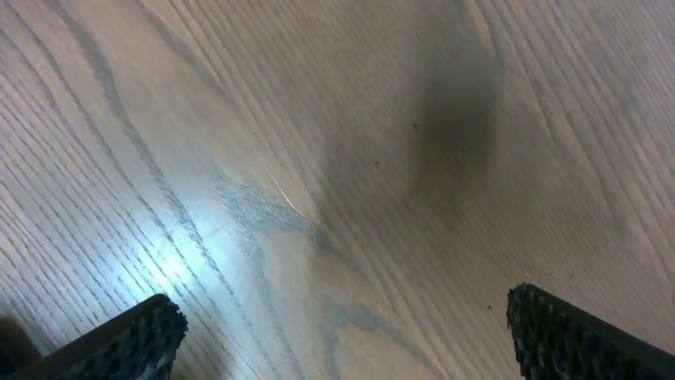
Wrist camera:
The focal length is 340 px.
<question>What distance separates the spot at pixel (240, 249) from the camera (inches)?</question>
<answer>Somewhere near 9.2 in.</answer>
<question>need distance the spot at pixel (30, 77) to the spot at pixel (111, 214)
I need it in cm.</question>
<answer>About 10.3 cm, straight-line.</answer>
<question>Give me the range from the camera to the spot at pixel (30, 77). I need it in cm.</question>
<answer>22.0 cm.</answer>
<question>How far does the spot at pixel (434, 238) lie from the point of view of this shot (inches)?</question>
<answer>Roughly 9.9 in from the viewpoint.</answer>
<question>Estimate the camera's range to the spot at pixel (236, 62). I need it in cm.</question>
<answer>Around 23.9 cm.</answer>
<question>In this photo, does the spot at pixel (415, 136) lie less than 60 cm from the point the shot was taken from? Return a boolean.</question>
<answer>true</answer>
